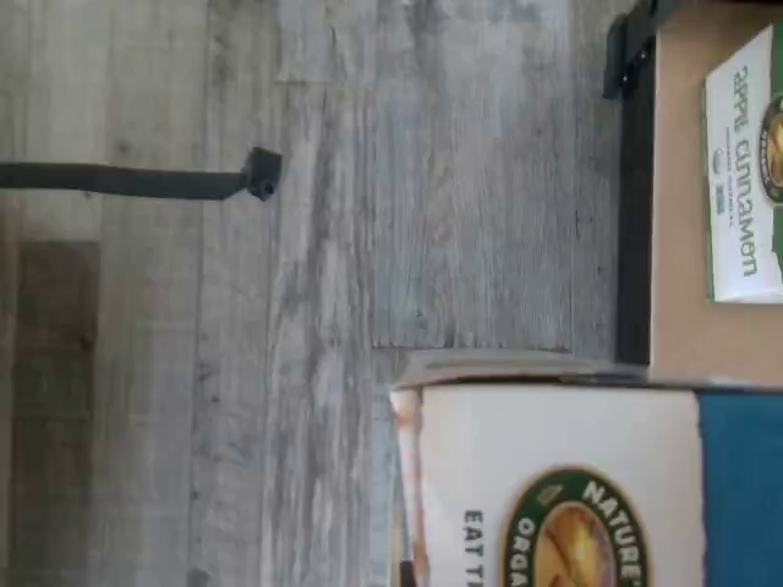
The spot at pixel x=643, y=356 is 6.2 cm above the floor.
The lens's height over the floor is 49.1 cm.
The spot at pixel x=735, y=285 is 11.0 cm above the floor.
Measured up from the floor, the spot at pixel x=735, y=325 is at 7.6 cm.
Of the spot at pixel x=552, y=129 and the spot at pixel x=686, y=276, the spot at pixel x=552, y=129 is lower.
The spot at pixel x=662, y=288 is 7.6 cm above the floor.
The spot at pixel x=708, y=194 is 8.7 cm above the floor.
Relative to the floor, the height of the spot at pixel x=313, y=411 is 0.0 cm.
